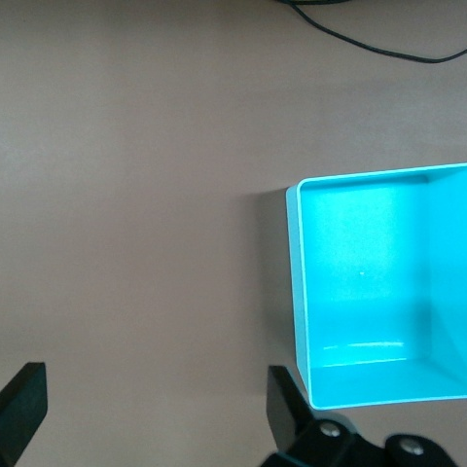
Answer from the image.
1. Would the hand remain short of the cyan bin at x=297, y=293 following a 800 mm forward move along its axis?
No
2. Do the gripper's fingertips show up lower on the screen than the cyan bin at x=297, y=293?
Yes
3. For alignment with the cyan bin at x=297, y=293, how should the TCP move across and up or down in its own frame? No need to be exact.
18 cm right / 7 cm down
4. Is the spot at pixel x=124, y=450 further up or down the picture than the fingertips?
Down
